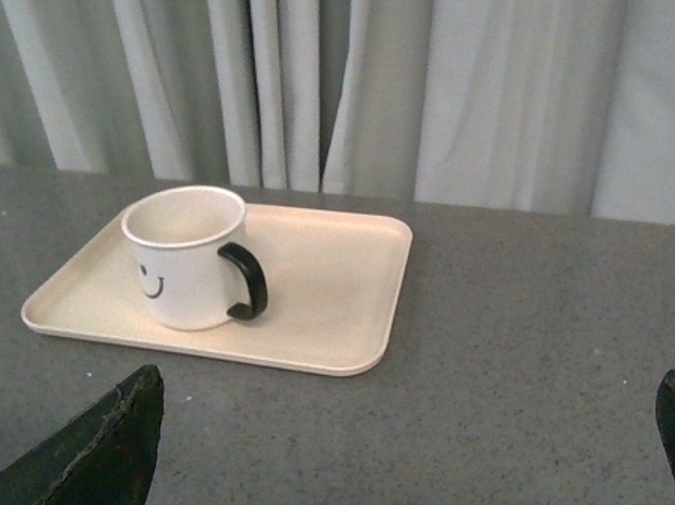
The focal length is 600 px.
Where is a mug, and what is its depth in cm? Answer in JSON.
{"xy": [203, 276], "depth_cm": 44.4}
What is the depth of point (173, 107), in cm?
68.8
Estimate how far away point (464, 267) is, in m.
0.565
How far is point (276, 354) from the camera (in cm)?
46.0
